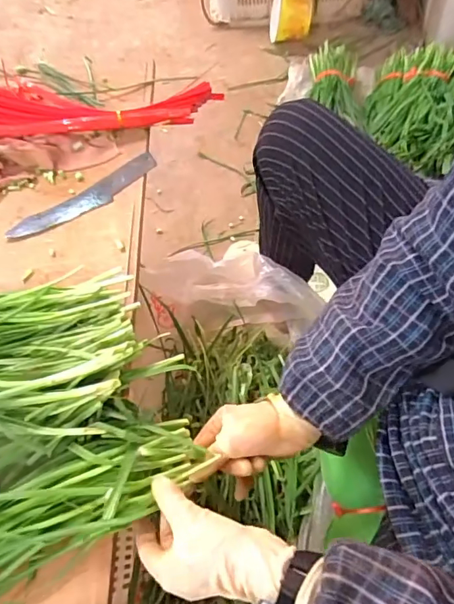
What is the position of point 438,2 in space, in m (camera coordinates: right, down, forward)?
(0.524, -0.741, 1.148)

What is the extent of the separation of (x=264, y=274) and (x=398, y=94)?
2.208ft

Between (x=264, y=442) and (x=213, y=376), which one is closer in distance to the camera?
(x=264, y=442)

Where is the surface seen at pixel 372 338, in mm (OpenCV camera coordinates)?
(123, 31, 388)

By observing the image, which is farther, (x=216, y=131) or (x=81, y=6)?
(x=81, y=6)

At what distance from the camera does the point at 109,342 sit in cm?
45.4

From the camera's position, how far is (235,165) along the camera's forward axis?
1142 millimetres

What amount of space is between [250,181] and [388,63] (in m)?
0.489

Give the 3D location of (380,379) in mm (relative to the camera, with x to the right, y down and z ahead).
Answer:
(137, 69, 407)

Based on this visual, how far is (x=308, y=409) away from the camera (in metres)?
0.415

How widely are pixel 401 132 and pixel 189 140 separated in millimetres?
508

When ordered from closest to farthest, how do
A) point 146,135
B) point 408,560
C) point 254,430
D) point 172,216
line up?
point 408,560
point 254,430
point 146,135
point 172,216

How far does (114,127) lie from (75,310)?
310 mm

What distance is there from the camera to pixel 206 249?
104.3 cm

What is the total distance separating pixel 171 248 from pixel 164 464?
25.64 inches

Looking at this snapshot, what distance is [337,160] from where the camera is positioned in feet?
1.630

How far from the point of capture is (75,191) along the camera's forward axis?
0.618m

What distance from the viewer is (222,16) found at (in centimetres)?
139.4

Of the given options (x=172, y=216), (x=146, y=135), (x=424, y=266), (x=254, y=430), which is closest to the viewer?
(x=424, y=266)

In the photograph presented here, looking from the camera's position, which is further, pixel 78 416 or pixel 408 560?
pixel 78 416

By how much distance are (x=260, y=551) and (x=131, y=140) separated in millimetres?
552

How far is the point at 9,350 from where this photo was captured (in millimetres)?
465

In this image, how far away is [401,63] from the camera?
45.48 inches
